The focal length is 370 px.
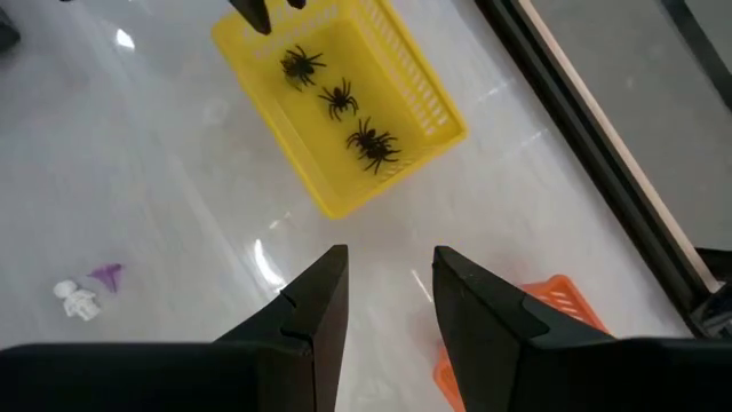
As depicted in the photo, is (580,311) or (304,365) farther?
(580,311)

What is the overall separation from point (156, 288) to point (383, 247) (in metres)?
0.18

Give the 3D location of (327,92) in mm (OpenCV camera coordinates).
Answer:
(-30, -89, 297)

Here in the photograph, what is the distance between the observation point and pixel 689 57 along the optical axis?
3.862 feet

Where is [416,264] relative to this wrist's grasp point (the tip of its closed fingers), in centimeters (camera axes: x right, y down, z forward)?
(3.1, 3.1, 19.1)

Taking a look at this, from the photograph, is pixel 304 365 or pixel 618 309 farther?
pixel 618 309

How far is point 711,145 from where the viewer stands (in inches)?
45.82

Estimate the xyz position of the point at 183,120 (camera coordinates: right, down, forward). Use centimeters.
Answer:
(-14.5, -6.6, 29.6)

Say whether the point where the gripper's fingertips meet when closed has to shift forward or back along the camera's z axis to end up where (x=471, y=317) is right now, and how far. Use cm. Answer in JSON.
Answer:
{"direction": "back", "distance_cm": 3.1}

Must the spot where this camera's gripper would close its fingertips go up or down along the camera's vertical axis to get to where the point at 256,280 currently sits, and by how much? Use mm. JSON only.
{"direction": "down", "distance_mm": 42}

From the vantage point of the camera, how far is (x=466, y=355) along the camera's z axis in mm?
82

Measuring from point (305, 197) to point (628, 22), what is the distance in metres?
1.37

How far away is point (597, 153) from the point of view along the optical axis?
0.980ft

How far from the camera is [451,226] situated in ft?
0.99

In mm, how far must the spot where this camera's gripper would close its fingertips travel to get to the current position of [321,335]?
49

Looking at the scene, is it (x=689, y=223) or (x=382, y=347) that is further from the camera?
(x=689, y=223)

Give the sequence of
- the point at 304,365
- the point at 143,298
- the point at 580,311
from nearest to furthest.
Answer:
the point at 304,365
the point at 580,311
the point at 143,298

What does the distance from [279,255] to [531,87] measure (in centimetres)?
25.1

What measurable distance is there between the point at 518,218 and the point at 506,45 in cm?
14.5

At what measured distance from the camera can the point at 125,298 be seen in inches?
11.25

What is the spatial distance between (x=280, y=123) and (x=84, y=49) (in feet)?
0.59

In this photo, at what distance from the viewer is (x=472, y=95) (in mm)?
309

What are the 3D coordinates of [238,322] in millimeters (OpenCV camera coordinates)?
(-99, 93, 290)

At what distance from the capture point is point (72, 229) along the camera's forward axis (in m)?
0.29

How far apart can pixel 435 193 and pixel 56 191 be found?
0.981ft

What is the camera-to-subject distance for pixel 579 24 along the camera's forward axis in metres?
1.16

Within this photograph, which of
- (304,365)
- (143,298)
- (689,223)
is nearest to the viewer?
(304,365)
